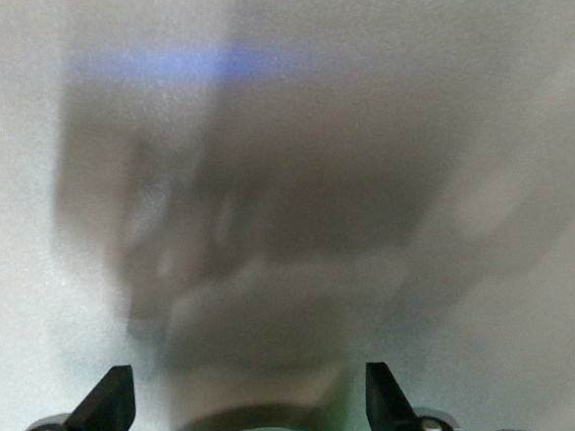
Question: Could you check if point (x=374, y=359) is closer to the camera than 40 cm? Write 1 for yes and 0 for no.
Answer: 1

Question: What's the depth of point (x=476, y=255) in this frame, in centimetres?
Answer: The depth is 13.4 cm.

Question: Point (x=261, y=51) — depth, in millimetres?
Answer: I'd estimate 94 mm.

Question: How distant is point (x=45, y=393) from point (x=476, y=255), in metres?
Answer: Just about 0.182 m.

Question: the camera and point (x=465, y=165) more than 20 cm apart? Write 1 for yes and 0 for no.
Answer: 0

